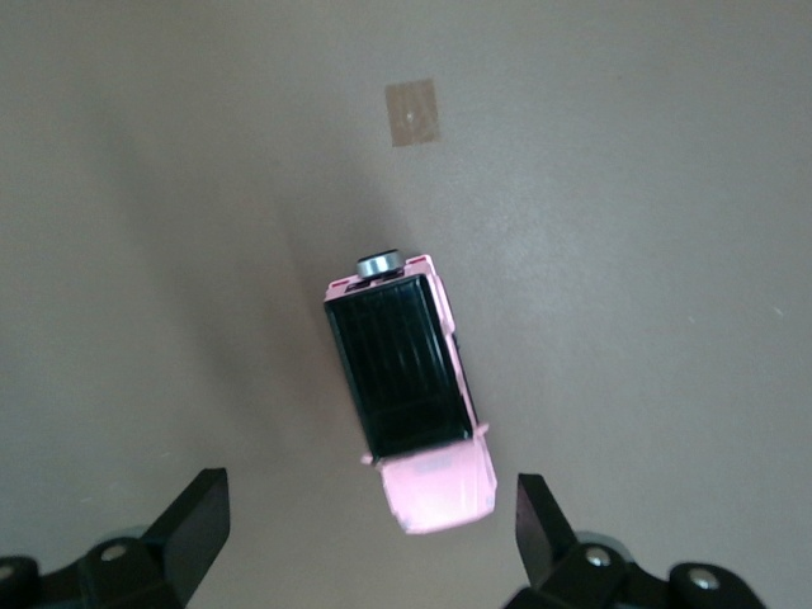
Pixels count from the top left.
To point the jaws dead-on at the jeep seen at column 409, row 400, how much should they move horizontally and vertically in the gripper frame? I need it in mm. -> 11 mm to the right, 21 mm up
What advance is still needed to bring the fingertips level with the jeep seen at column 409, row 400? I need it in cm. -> around 2.8 cm
